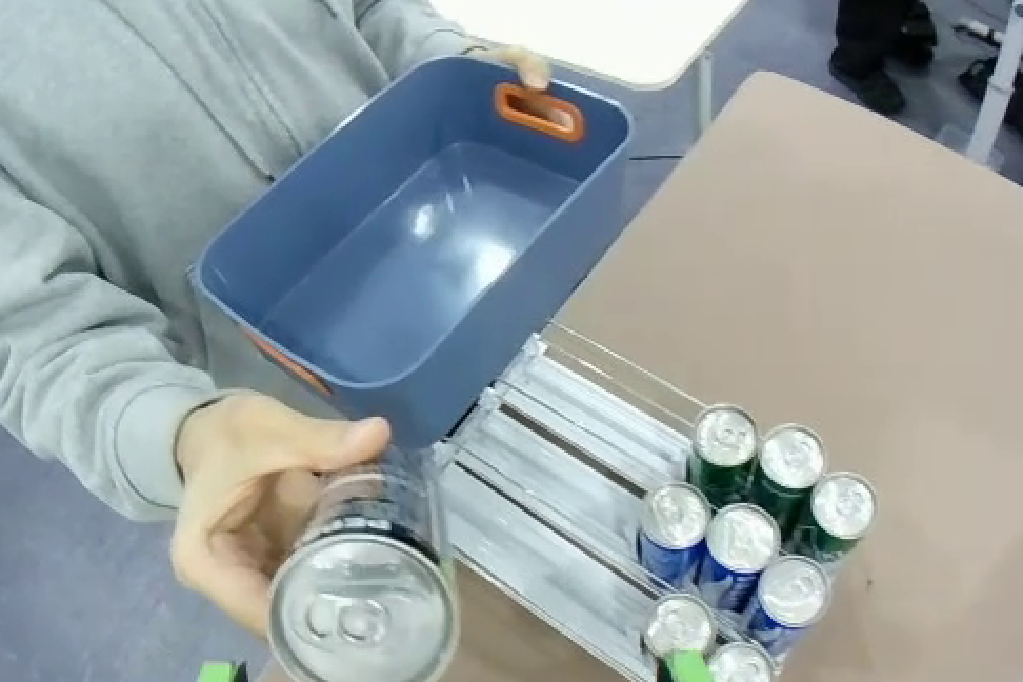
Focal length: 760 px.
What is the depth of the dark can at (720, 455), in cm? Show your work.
Physical size ≈ 4.8 cm
Edge pixels: (691, 451), (754, 461)
Size in pixels = √((754 − 691)² + (461 − 451)²) = 64 px
Depth = focal length × physical size ÷ size in pixels = 760 × 4.8 ÷ 64 = 57.0 cm
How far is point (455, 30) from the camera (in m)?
0.631
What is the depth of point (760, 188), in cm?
80.3
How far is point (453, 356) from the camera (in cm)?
45.6
